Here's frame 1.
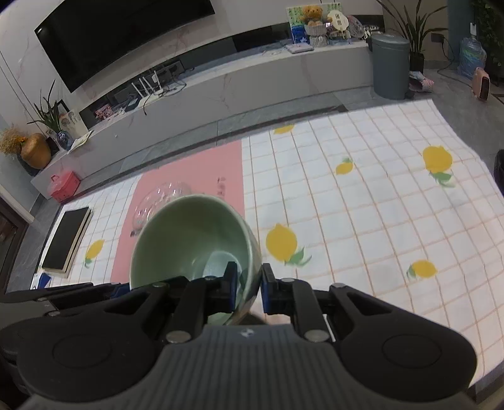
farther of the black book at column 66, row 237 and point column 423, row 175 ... the black book at column 66, row 237
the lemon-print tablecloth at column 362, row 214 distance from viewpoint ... 34.6 centimeters
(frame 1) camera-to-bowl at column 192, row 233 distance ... 17.3 centimeters
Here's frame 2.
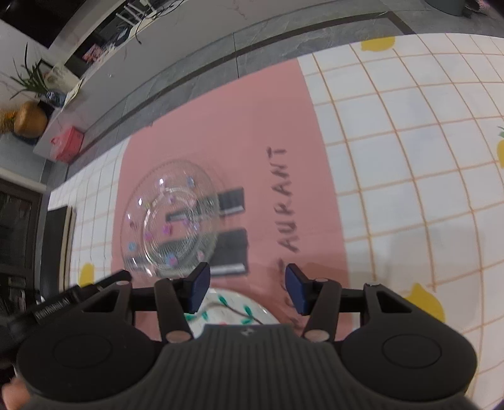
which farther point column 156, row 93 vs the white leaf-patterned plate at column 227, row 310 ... point column 156, row 93
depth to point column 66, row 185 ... 47.1 centimeters
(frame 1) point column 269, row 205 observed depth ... 41.4 centimeters
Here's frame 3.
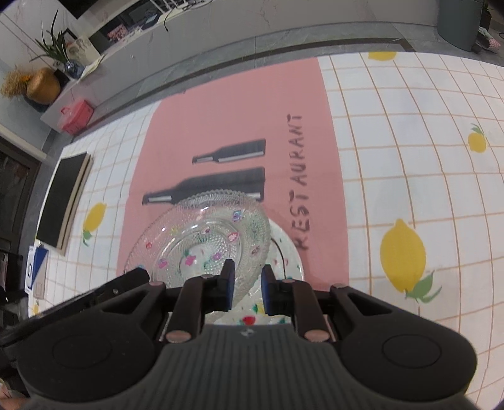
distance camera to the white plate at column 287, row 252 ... 21.1 centimeters
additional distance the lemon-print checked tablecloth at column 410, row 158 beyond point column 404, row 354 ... 16.5 centimeters
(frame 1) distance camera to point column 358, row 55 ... 113.7 centimeters
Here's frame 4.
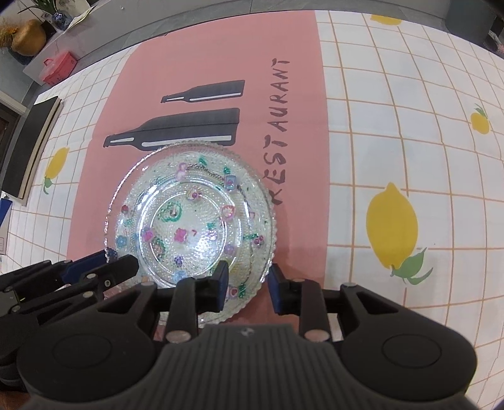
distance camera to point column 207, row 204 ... 19.1 centimeters
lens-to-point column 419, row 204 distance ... 16.1 centimeters
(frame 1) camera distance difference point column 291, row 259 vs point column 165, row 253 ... 17.2 centimeters
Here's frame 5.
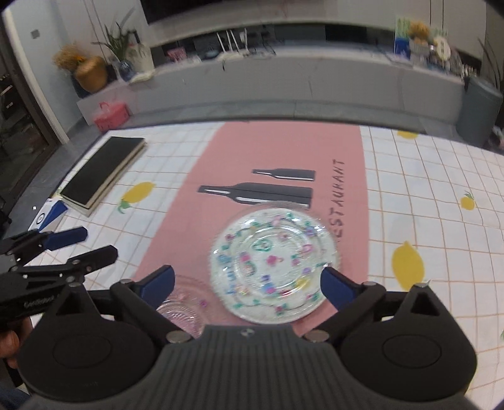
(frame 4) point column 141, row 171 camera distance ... 20.2 centimeters
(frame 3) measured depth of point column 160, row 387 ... 3.6 centimeters
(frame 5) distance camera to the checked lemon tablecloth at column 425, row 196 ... 29.3 centimeters
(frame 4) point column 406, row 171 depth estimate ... 16.9 centimeters
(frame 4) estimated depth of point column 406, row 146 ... 17.3 centimeters
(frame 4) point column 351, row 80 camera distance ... 19.8 centimeters
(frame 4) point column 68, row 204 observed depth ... 25.0 centimeters
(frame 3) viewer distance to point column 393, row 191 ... 20.5 centimeters
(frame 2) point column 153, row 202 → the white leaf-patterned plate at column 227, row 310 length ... 16.5 centimeters
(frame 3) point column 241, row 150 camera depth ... 28.3 centimeters
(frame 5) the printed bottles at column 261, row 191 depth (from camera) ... 35.2 centimeters
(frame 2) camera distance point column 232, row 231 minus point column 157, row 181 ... -6.6 centimeters
